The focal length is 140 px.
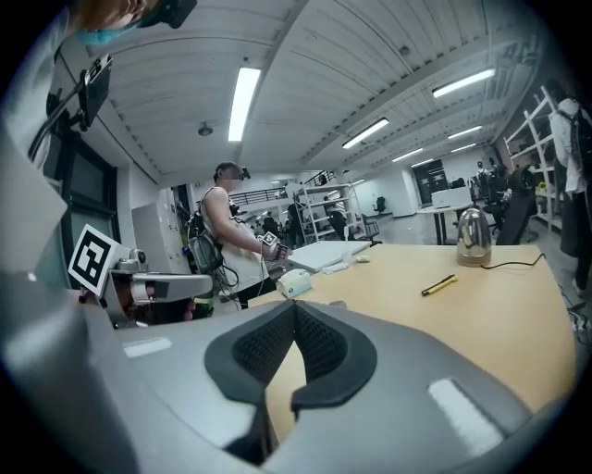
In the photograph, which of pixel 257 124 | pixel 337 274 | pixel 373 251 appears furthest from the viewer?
pixel 257 124

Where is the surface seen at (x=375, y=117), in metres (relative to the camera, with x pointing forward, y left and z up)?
(2.138, -1.618, 2.345)

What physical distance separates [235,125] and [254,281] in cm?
193.1

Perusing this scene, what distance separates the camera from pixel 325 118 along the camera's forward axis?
7.185 feet

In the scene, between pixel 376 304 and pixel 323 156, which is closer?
pixel 376 304

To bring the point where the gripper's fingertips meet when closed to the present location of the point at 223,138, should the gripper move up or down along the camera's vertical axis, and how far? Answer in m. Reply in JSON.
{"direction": "up", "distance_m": 1.729}

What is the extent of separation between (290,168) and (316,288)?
369.9cm

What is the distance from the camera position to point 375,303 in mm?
395

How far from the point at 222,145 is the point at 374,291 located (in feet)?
10.20

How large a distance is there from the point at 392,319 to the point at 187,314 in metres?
0.46

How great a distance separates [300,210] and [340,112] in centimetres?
234.8

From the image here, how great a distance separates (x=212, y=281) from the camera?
0.17m

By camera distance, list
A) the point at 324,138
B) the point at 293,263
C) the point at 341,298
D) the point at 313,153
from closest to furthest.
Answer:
the point at 341,298
the point at 293,263
the point at 324,138
the point at 313,153

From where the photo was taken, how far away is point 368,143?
299.2 centimetres

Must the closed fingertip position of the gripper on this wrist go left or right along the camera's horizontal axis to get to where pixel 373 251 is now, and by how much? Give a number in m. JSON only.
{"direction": "right", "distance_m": 0.536}

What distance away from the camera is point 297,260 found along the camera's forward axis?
117.4 centimetres

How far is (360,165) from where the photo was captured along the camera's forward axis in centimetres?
446.0

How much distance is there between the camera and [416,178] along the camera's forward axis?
13.224 feet

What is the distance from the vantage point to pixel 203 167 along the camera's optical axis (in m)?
2.71

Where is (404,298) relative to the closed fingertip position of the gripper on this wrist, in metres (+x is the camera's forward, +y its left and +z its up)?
(0.250, -0.356, -0.160)

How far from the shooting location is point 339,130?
2483 millimetres

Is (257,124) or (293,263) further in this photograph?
(257,124)

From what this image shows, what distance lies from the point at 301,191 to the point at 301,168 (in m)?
0.86

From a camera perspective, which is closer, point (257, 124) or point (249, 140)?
point (257, 124)

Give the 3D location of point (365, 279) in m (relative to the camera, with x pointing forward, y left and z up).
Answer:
(0.570, -0.314, -0.210)

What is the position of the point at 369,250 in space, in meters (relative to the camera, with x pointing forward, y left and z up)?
(0.919, -0.524, -0.130)

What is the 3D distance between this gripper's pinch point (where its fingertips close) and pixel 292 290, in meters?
0.53
